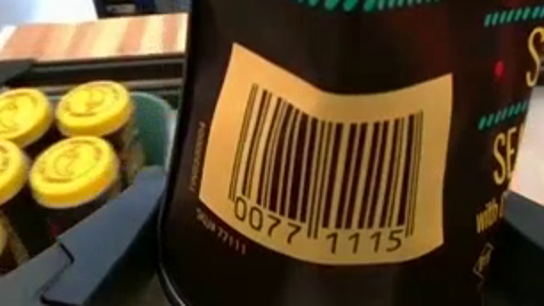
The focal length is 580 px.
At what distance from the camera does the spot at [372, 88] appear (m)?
Relative to the camera, the spot at [372, 88] sits at a depth of 0.064 metres.
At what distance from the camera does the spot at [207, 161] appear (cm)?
Seen from the camera, the spot at [207, 161] lies at a depth of 7.6 centimetres.
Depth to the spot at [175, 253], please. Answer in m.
Looking through the camera, the spot at [175, 253] is about 0.084 metres away.
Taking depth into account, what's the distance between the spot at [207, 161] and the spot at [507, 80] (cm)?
The distance of the spot at [207, 161] from the spot at [507, 80] is about 3.9 centimetres.
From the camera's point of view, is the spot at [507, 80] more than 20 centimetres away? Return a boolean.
false
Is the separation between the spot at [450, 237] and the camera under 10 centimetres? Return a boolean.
true
